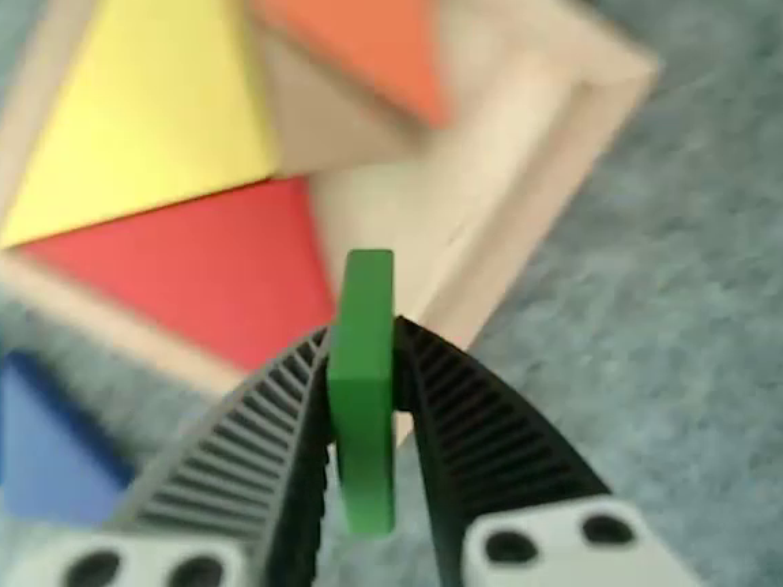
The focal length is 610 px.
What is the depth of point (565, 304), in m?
0.162
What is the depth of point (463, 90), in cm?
14.4
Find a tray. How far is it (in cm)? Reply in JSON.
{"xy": [598, 60], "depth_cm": 13.5}
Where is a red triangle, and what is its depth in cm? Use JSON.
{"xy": [188, 260], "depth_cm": 14.7}
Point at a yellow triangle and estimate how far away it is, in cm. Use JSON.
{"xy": [147, 109], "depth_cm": 13.7}
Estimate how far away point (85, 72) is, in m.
0.135
